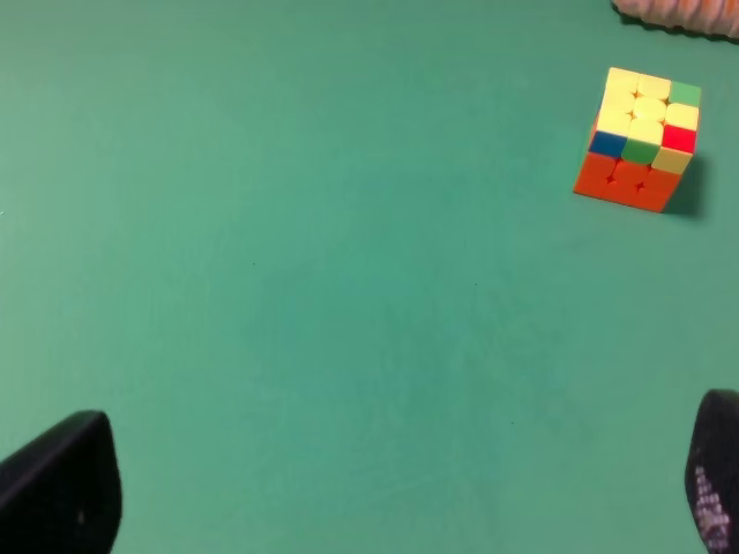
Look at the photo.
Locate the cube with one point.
(641, 139)
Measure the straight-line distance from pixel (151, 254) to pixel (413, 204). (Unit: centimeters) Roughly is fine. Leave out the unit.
16
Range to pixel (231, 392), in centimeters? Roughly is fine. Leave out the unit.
37
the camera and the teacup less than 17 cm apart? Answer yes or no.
Not in frame
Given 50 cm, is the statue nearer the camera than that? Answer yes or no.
Not in this picture
